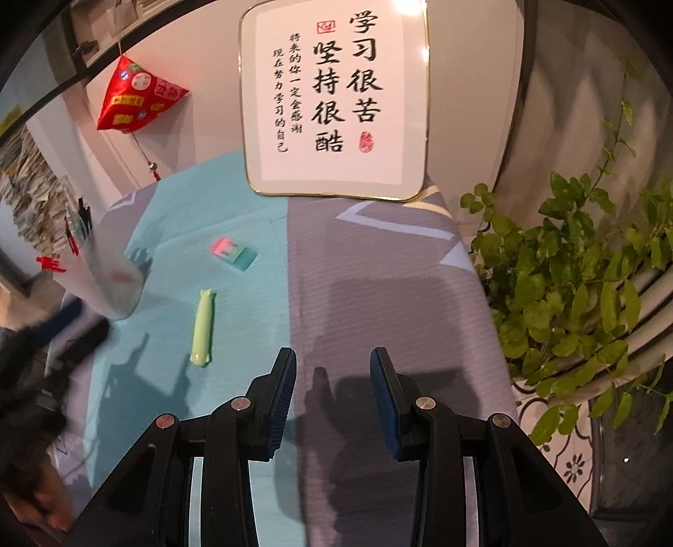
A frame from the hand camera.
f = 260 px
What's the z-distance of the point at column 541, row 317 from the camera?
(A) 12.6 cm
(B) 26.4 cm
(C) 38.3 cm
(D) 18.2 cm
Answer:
B
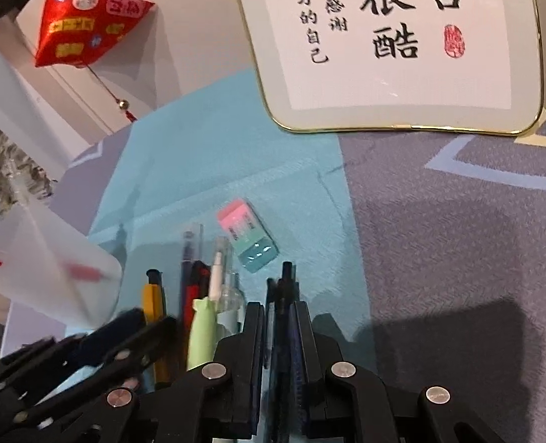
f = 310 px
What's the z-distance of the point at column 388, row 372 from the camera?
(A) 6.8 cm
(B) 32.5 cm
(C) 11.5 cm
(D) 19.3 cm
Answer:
C
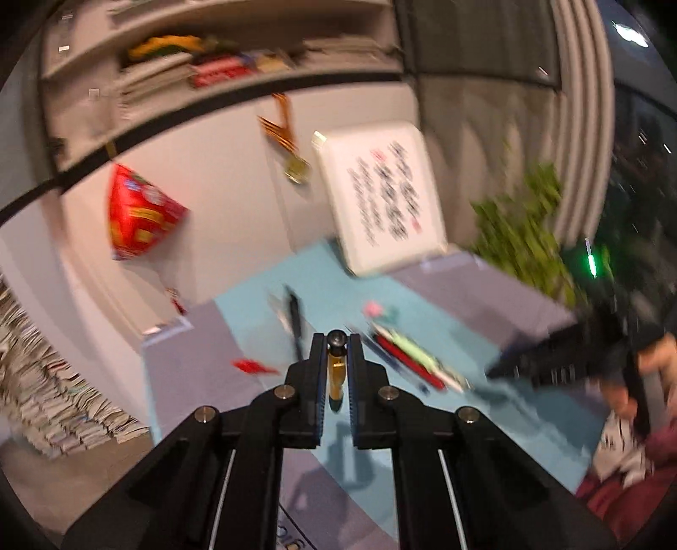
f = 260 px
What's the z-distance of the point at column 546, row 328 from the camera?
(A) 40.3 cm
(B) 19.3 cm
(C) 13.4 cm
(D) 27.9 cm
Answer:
D
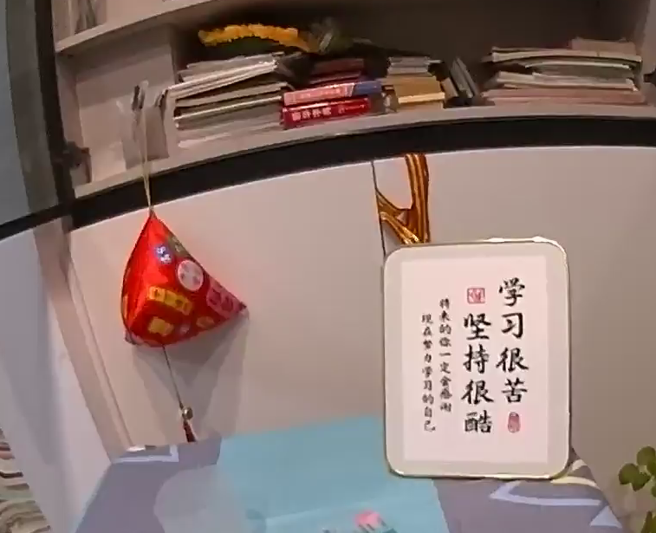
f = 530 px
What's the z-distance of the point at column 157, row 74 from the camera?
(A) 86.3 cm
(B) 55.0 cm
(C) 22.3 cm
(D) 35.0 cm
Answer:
A
